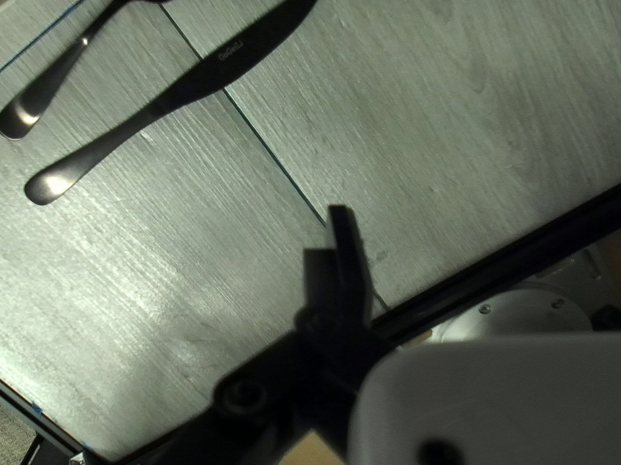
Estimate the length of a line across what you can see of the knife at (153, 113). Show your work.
Physical span ≈ 23.9 cm
Endpoints: (30, 200), (315, 1)
Apparent span = √((315 - 30)² + (200 - 1)²) = 348 px
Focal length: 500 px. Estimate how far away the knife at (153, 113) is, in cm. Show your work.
Distance = focal length · physical span / apparent span = 500 · 23.9 / 348 = 34.3 cm
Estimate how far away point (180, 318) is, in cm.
40.9
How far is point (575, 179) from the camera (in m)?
0.36
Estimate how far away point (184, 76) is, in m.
0.33
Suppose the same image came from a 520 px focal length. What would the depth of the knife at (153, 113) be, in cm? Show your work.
Distance = focal length · physical span / apparent span = 520 · 23.9 / 348 = 35.7 cm
